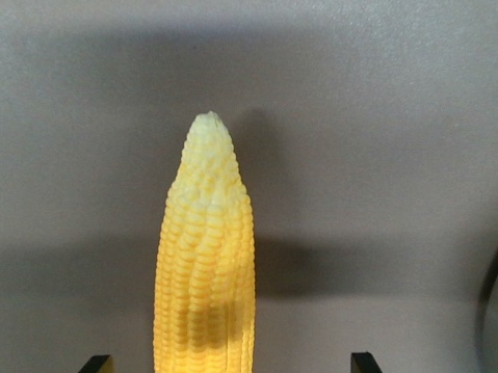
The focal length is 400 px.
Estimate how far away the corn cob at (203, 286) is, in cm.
17.0
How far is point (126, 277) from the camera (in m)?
0.214
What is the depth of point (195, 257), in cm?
15.7
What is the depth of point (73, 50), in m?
0.172
